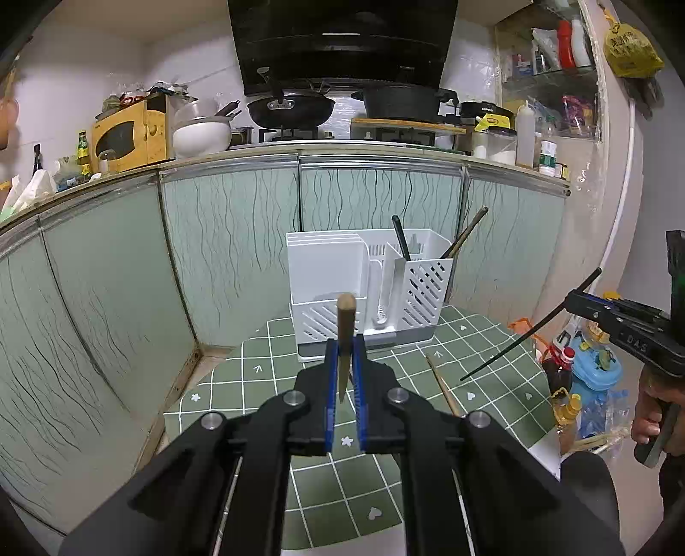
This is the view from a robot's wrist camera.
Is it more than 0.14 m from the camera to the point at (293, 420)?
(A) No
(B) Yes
A

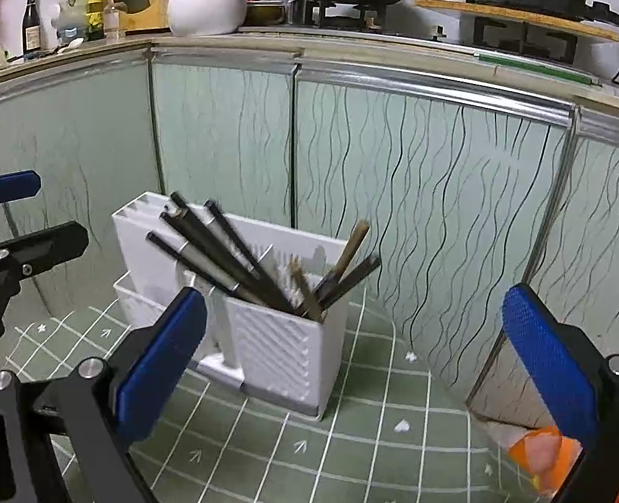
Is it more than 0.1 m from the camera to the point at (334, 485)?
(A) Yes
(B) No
A

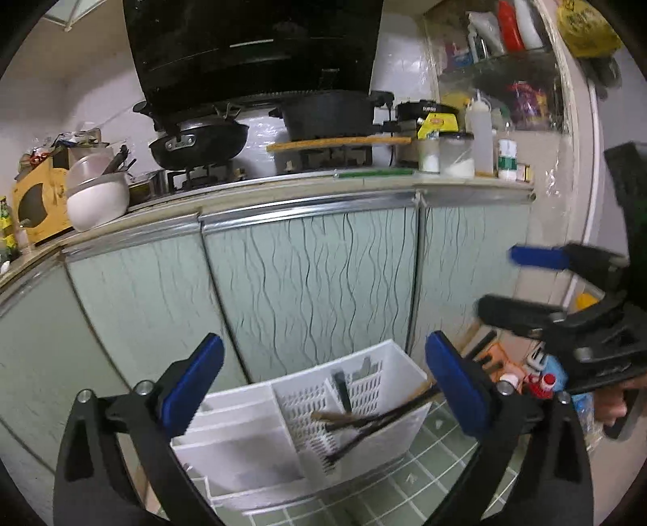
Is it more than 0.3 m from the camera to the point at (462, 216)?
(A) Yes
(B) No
A

